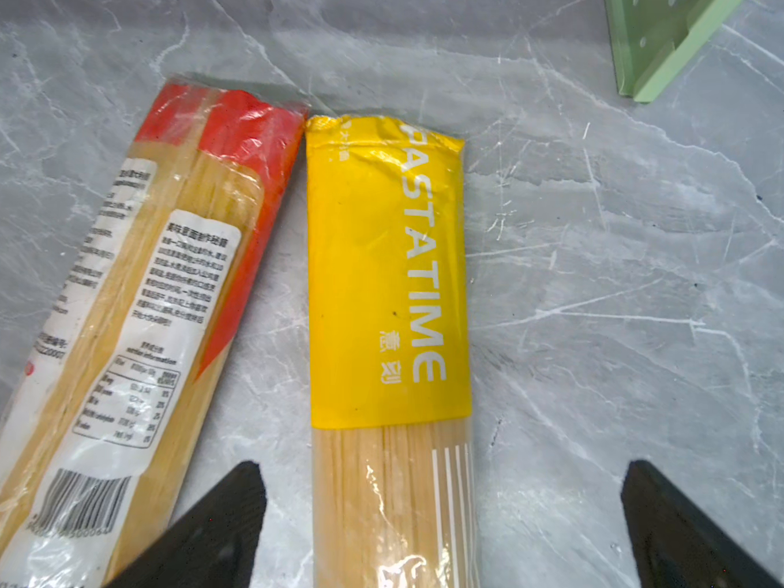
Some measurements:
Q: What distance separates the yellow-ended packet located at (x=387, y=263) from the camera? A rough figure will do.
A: About 7 inches
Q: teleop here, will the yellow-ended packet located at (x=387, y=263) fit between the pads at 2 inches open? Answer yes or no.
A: No
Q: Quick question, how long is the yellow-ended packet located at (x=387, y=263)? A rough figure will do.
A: About 6 inches
